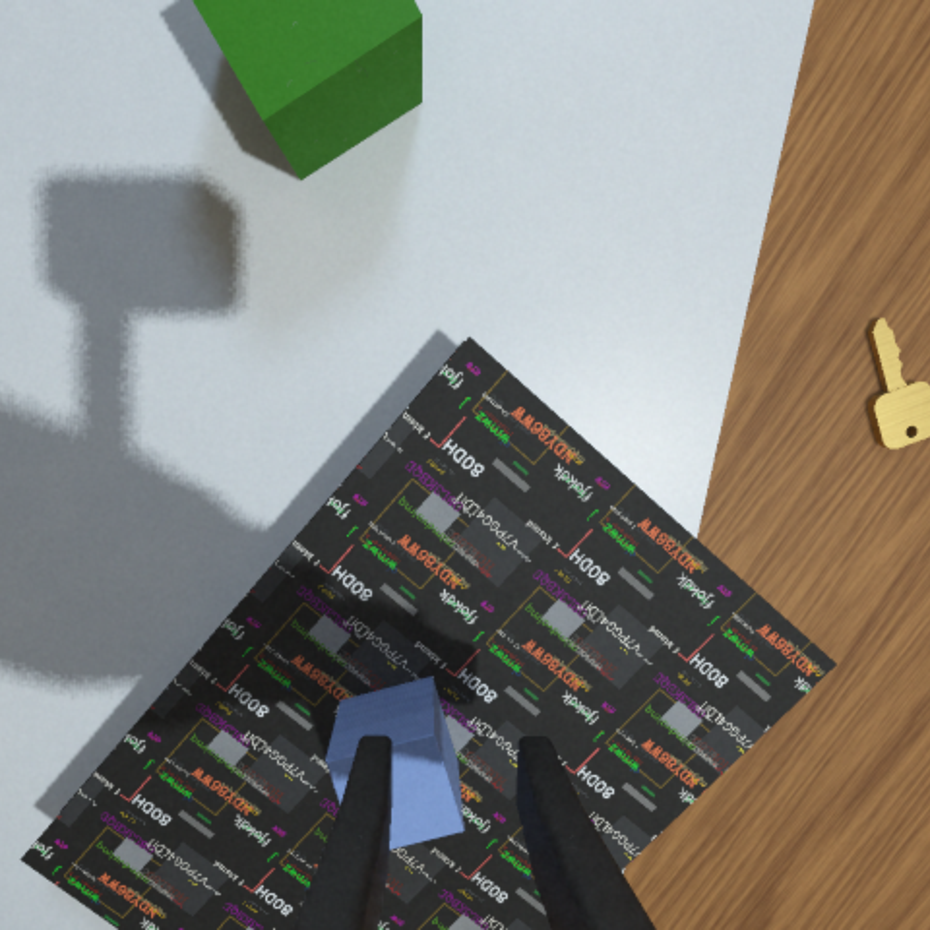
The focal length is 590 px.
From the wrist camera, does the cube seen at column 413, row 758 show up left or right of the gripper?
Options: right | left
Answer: left
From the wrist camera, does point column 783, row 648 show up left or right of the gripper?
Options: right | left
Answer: right
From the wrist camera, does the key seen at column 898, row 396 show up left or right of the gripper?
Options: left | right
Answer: right
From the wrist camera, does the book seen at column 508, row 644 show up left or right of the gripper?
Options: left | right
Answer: right
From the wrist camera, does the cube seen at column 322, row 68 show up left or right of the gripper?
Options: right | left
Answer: left
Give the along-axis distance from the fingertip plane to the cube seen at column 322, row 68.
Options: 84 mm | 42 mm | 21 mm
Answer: 21 mm
